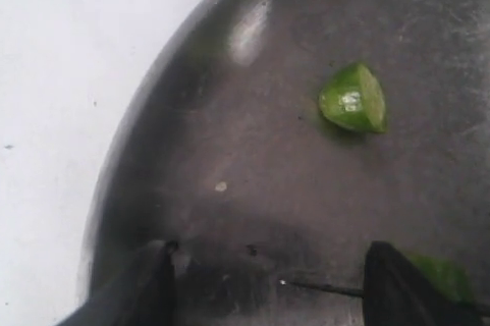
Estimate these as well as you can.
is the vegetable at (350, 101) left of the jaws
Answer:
No
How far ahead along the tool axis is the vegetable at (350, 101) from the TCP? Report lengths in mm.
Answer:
44 mm forward.
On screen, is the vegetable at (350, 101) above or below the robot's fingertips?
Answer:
Above.
